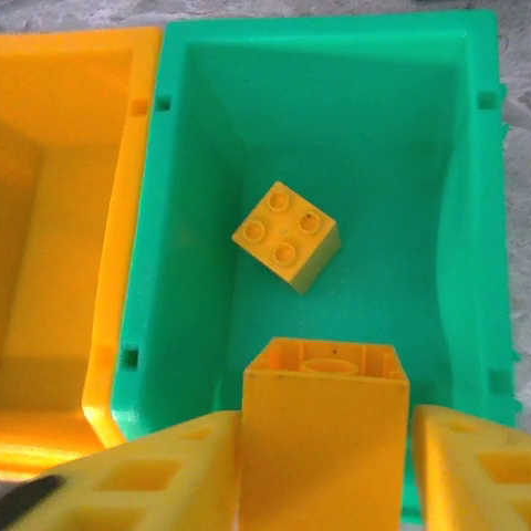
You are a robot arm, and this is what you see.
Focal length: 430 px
Q: Someone wants to drag the yellow container at <61, 100> to the green container at <371, 113>. Do they drag it right or left in the picture?
A: Right.
Q: If the green container at <371, 113> stays put, which way does the yellow brick at <284, 232> go to reach it, right or left?
A: Right.
Q: In the frame, which way do you look from the yellow brick at <284, 232> to find the yellow container at <61, 100>: down or up?
A: Up.
Q: The yellow brick at <284, 232> won't move. To reach it, does the green container at <371, 113> go up or down in the image?
A: Down.
